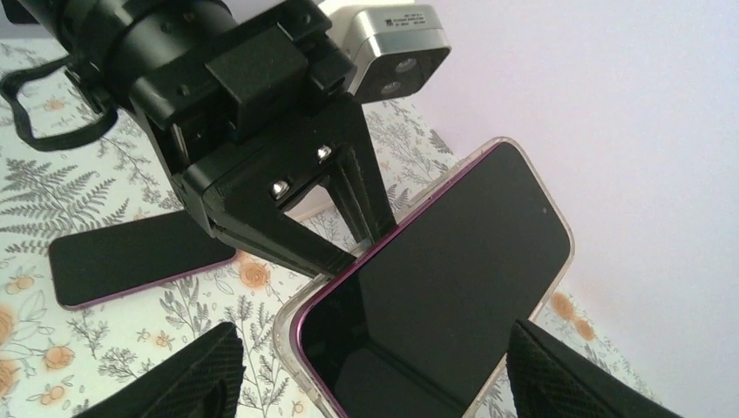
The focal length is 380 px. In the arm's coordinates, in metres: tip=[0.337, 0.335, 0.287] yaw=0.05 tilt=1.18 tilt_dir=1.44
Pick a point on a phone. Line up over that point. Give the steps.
Phone: pixel (114, 260)
Spot straight below the gripper: (343, 376)
Error right in the picture ≈ -0.151 m
Error up in the picture ≈ 0.143 m
Picture right, in the arm's axes = (cos(yaw), sin(yaw)) = (cos(0.05), sin(0.05)) = (0.999, 0.050)
Picture up, in the arm's axes = (-sin(yaw), cos(yaw)) = (-0.050, 0.999)
Move = error right × picture right + error up × picture up = -0.151 × (0.999, 0.050) + 0.143 × (-0.050, 0.999) = (-0.158, 0.135) m
New position = tip + move = (0.337, 0.335) + (-0.158, 0.135) = (0.179, 0.470) m
Length of the move = √((-0.158)² + 0.135²) = 0.208 m
Already lined up (within 0.02 m)? 0.208 ≥ 0.02, so no
